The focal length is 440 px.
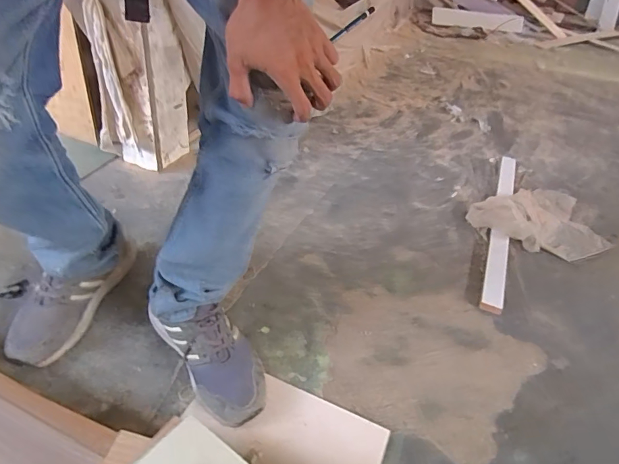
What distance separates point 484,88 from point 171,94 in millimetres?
1401

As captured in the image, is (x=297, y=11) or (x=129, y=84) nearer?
(x=297, y=11)

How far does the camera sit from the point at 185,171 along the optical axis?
1.188 meters

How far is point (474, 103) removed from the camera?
5.640 ft

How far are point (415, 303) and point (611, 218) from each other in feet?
2.280

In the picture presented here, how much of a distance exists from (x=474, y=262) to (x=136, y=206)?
2.616ft

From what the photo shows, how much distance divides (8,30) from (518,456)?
83.2 cm

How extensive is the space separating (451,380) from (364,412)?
171 mm

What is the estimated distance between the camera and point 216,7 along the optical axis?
1.487 feet

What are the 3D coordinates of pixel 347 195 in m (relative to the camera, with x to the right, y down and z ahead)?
(0.098, -0.099, 1.140)

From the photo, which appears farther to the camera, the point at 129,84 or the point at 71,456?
the point at 129,84

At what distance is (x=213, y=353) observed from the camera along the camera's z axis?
0.673m

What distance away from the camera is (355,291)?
2.938 ft

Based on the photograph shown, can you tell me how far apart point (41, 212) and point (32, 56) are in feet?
0.692

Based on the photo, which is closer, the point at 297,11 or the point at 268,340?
the point at 297,11

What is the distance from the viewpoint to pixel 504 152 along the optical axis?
1401mm

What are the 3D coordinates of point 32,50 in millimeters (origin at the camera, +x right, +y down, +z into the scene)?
(-306, -201, 463)

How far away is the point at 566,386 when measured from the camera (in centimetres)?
75.9

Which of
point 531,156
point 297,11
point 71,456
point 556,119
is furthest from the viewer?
point 556,119

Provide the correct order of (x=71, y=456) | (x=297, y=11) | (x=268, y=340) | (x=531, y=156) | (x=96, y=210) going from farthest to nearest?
1. (x=531, y=156)
2. (x=268, y=340)
3. (x=96, y=210)
4. (x=71, y=456)
5. (x=297, y=11)

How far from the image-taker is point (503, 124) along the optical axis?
5.215ft

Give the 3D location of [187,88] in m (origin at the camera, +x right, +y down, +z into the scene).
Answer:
(-0.326, -0.389, 1.139)

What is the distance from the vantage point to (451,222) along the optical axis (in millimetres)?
1105
